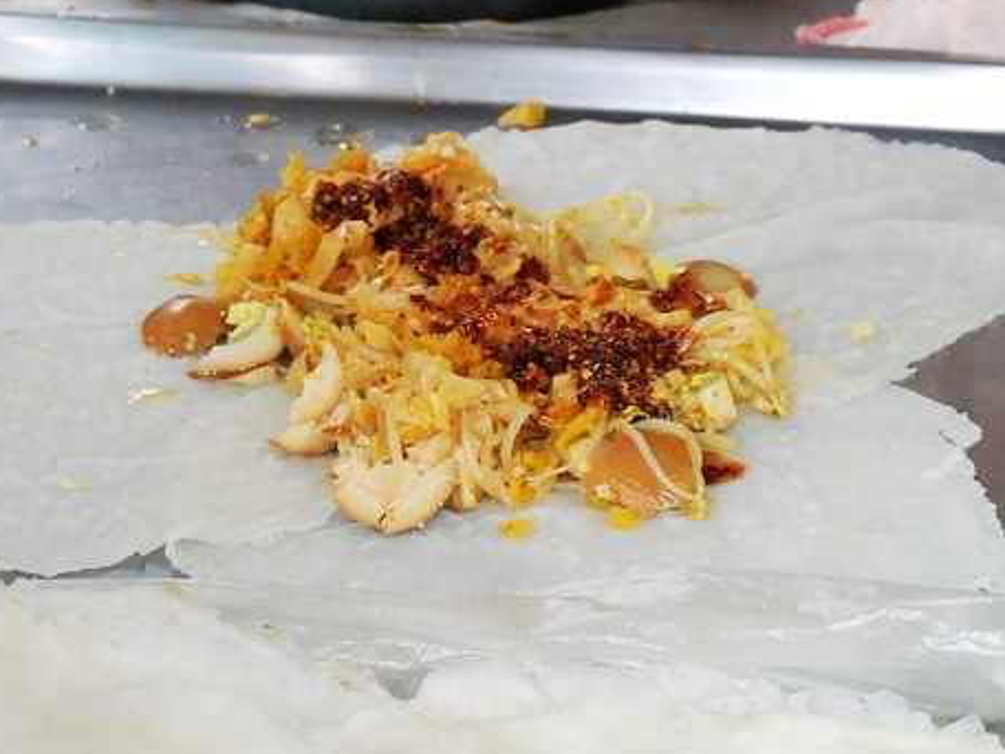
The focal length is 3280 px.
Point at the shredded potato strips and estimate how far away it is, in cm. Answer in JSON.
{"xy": [490, 338], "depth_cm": 122.0}
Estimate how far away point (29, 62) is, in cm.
143.5
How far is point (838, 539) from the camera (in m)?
1.152
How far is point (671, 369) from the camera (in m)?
1.213
